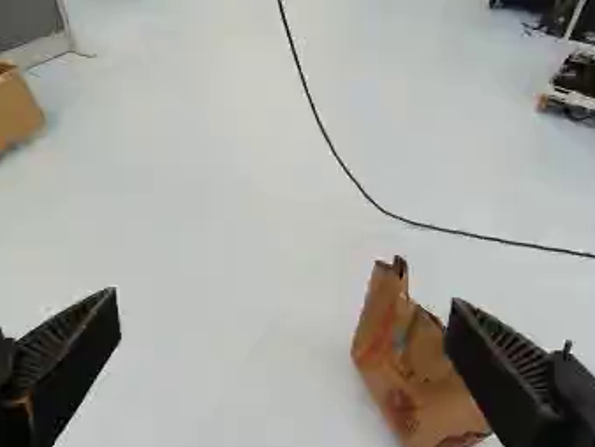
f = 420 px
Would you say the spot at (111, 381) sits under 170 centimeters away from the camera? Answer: yes
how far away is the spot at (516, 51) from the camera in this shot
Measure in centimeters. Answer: approx. 287.9 centimeters
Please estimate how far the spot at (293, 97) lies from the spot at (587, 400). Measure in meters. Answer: approx. 2.216 meters
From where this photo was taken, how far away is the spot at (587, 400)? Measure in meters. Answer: approx. 0.124 meters
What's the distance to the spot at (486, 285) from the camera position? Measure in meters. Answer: approx. 1.331 meters
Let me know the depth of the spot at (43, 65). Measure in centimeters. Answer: approx. 237.1 centimeters
